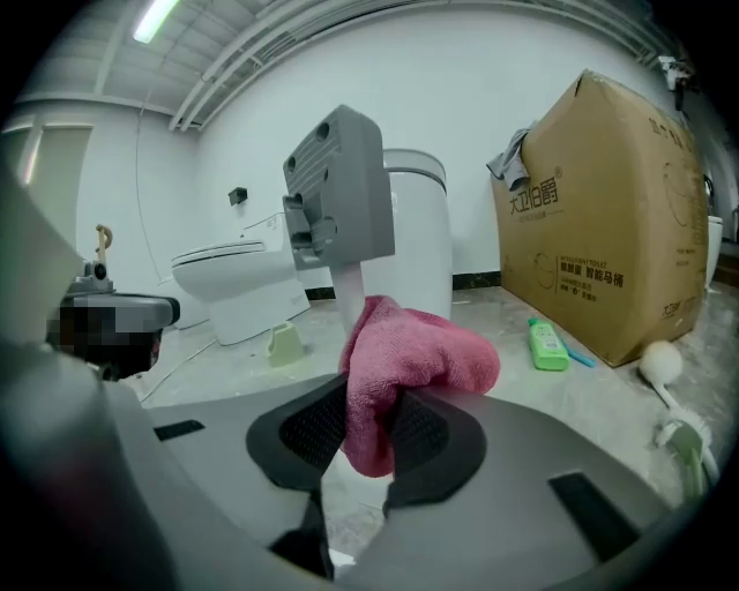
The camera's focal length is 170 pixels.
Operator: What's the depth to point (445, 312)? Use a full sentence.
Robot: From the viewpoint of this photo, point (445, 312) is 0.408 m away.
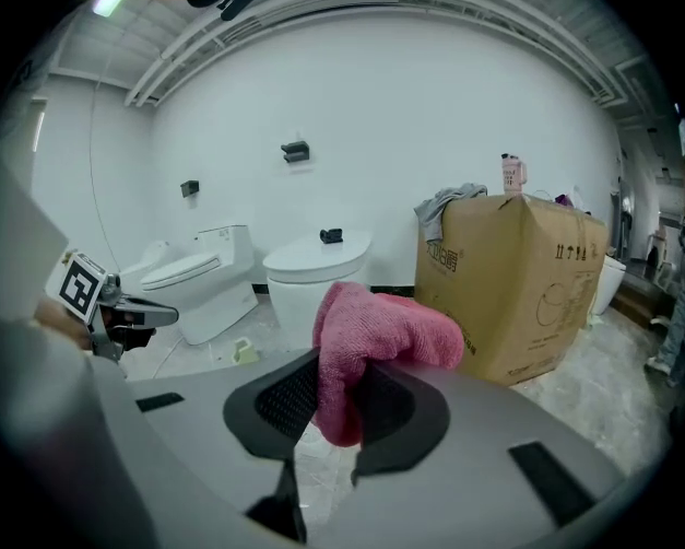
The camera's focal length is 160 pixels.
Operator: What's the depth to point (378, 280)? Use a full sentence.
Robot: From the viewpoint of this photo, point (378, 280) is 1.211 m away.
